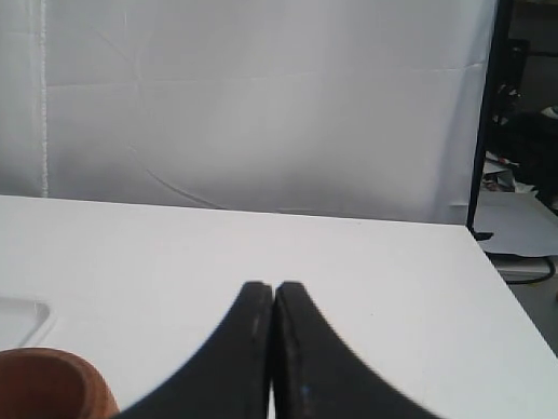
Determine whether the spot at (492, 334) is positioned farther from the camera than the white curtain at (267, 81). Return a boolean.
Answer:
False
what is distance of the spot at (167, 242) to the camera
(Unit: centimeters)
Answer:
Depth: 64.0 centimeters.
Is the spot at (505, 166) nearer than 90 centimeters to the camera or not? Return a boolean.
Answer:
False
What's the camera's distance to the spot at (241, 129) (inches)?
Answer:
About 30.4 inches.
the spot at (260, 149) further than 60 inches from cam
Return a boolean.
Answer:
False
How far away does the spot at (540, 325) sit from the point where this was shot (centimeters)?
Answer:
Around 91.8 centimeters.
